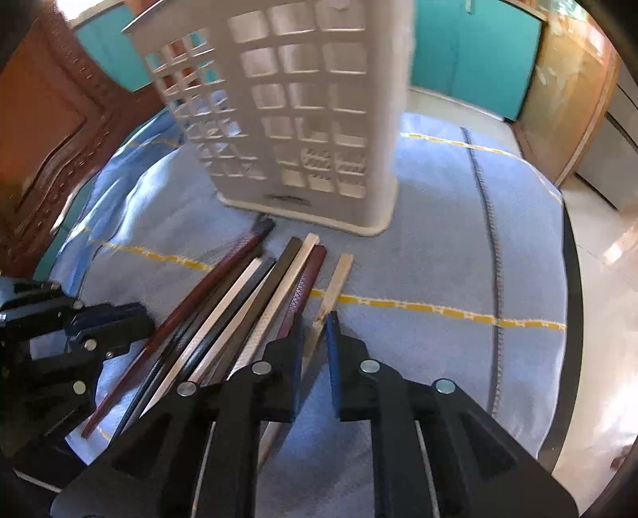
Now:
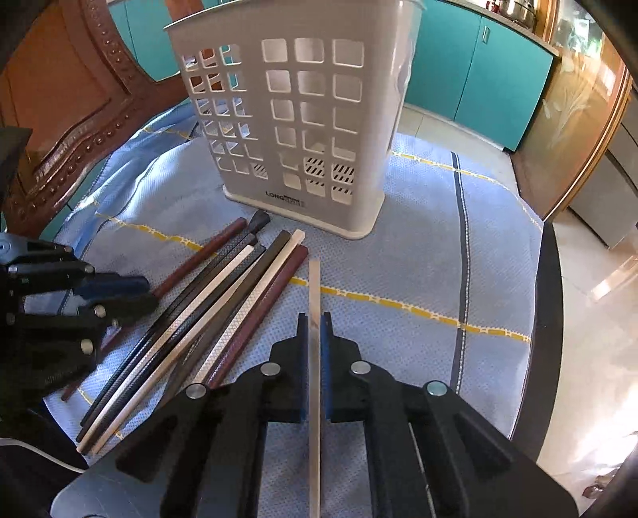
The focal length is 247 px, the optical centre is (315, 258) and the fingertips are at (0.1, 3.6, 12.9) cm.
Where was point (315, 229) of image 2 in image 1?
[326, 230]
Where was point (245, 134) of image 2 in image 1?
[235, 132]
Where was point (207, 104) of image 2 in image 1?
[185, 105]
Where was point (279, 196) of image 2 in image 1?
[280, 197]
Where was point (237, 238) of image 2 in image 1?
[241, 251]
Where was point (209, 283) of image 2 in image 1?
[218, 303]
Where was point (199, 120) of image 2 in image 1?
[181, 124]
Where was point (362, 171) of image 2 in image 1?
[372, 158]
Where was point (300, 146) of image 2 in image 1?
[296, 137]
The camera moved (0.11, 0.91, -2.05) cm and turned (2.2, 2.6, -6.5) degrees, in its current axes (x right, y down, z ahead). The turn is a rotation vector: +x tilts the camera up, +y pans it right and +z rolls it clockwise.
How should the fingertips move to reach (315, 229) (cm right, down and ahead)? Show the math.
Match in image 1: (326, 230)
Lens distortion: small
Without the rotation = (326, 230) rotated by (-2.2, -2.6, 6.5) degrees = (317, 240)
Shift in y = 240 - 229 = 11 px
Pixels from centre = 240 - 258 = -18 px
Depth = (focal length × move down - pixels from centre × move ahead) / shift = (247 × 0.91 - (-18) × (-2.05)) / 11 = (224.77 - 36.9) / 11 = 187.87 / 11 = 17.1 cm
Right of the camera = (x - centre x) × depth / focal length = (315 - 315) × 17.1 / 247 = 0.0 cm
Down from the camera = (y - centre y) × depth / focal length = (229 - 258) × 17.1 / 247 = -2.0 cm
Offset = (right, down, depth) - fingertips = (0.0, -2.0, 17.1) - (0.1, 3.6, 12.9) = (-0.1, -5.6, 4.2) cm
If I closed now, would that point be between the fingertips? no
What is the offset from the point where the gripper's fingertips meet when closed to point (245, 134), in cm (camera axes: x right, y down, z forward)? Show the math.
Match in image 1: (235, 132)
Lens distortion: too large to triangulate
Estimated depth ≈ 14.0 cm
Right of the camera ≈ -4.5 cm
Down from the camera ≈ -8.0 cm
Offset = (right, down, depth) - fingertips = (-4.5, -8.0, 14.0) - (0.1, 3.6, 12.9) = (-4.6, -11.6, 1.1) cm
If I closed now, would that point be between the fingertips? no
